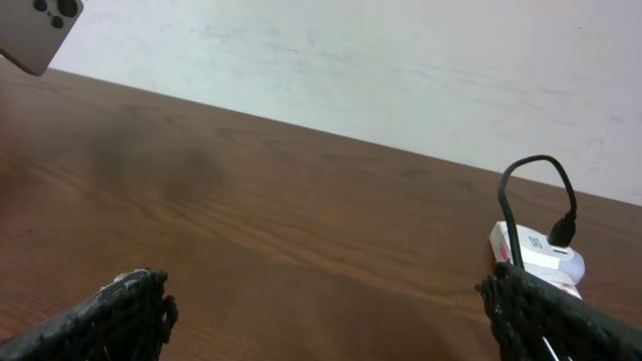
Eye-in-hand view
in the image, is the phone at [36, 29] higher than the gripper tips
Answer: yes
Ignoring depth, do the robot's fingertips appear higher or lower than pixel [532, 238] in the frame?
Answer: lower
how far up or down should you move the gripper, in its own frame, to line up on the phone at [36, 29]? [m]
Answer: up: 0.073 m
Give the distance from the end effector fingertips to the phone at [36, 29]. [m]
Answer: 0.307 m
